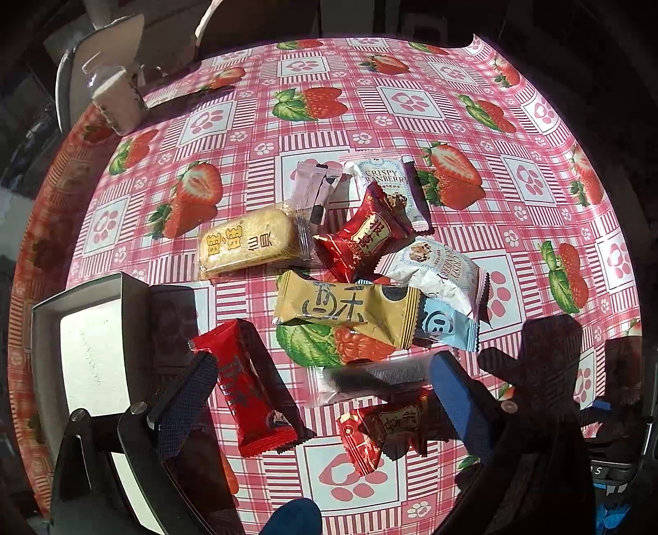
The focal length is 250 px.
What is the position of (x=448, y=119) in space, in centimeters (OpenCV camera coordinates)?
(15.8, -20.3, 24.5)

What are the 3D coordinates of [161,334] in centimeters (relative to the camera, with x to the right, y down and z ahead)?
(-14.3, 4.8, 18.8)

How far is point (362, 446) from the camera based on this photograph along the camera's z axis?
0.460 ft

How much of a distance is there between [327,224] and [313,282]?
0.054 metres

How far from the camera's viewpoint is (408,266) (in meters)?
0.165

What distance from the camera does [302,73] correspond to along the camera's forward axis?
0.284m

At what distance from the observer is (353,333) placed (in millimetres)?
168

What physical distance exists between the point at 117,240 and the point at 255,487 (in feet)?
0.949

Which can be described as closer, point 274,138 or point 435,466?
point 435,466

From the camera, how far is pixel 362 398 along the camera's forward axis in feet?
0.545

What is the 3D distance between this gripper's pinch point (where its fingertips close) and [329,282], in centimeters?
5.1

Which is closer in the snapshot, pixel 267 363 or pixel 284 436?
pixel 284 436

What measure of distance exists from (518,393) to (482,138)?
29.0 cm

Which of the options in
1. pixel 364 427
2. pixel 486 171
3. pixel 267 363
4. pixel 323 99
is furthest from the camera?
pixel 323 99

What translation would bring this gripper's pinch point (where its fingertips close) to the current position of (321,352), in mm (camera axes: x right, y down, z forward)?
(-1, 15, 38)

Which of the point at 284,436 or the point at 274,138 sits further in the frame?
the point at 274,138

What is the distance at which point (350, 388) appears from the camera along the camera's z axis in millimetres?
157

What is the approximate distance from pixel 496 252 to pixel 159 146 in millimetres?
421

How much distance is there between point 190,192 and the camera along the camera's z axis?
0.227m

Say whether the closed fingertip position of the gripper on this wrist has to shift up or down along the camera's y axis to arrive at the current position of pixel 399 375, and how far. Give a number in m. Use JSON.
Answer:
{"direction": "down", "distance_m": 0.030}

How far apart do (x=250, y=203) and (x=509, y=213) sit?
259 mm

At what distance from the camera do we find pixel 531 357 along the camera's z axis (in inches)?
6.44

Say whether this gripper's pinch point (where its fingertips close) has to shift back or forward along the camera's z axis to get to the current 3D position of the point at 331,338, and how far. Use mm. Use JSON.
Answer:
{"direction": "forward", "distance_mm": 39}

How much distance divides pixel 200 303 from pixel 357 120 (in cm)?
25.1

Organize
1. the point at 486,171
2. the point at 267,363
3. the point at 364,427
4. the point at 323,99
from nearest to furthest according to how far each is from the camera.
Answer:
1. the point at 364,427
2. the point at 267,363
3. the point at 486,171
4. the point at 323,99

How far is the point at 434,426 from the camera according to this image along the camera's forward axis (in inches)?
6.05

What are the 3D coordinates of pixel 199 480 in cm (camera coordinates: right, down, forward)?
(-10.8, 17.4, 14.9)
